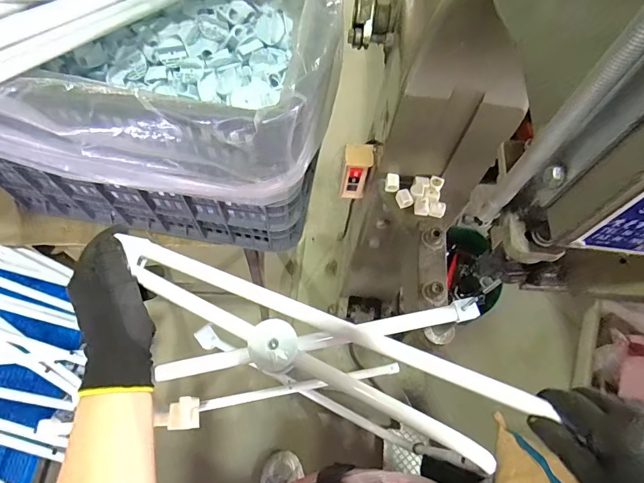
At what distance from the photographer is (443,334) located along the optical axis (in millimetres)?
490

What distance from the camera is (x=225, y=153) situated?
55.2 cm

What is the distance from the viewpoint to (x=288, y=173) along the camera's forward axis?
0.580m

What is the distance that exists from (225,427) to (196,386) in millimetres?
164

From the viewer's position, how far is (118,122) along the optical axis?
1.728 ft

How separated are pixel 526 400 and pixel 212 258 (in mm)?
1092

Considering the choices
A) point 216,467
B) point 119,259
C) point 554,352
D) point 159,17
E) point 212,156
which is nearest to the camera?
point 119,259

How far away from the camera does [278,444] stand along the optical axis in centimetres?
132.3

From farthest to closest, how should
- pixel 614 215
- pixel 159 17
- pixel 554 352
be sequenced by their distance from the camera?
1. pixel 554 352
2. pixel 159 17
3. pixel 614 215

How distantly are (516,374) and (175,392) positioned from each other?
47.58 inches

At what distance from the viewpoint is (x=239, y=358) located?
0.391 metres

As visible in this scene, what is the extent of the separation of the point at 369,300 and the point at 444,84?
89.0 centimetres

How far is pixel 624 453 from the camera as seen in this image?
12.11 inches

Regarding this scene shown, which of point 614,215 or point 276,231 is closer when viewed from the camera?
point 614,215

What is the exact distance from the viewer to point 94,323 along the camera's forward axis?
0.354m

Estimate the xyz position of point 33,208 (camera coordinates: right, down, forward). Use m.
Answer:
(-0.601, -0.069, 0.845)

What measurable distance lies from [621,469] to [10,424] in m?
0.990

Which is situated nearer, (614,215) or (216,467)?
(614,215)

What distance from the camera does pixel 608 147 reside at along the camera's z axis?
0.547 ft

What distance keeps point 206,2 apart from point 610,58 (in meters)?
0.743

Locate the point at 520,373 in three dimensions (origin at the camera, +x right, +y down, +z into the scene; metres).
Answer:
(0.725, 0.481, 1.477)

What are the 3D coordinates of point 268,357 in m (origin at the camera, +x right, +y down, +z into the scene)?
(-0.049, 0.107, 0.372)

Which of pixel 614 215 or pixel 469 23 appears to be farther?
pixel 469 23
